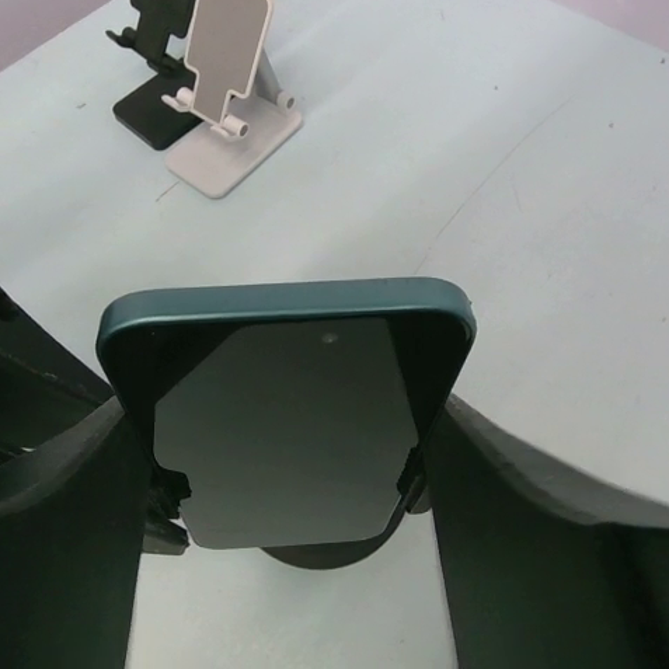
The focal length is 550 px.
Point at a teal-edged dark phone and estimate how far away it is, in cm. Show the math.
Location: (291, 396)
Opposite edges: (132, 421), (441, 407)
Apparent span = sqrt((441 - 132)^2 + (421 - 407)^2) = 309 px
Real span ≈ 6.6 cm
Distance = focal length * real span / apparent span = 550 * 6.6 / 309 = 11.7 cm
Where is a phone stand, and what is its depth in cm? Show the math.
Location: (230, 136)
Opposite edges: (161, 100), (285, 91)
Apparent span = sqrt((285 - 161)^2 + (100 - 91)^2) = 124 px
Real span ≈ 10.0 cm
Distance = focal length * real span / apparent span = 550 * 10.0 / 124 = 44.4 cm
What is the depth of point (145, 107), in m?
0.48
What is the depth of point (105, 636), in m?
0.10
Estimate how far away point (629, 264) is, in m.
0.38
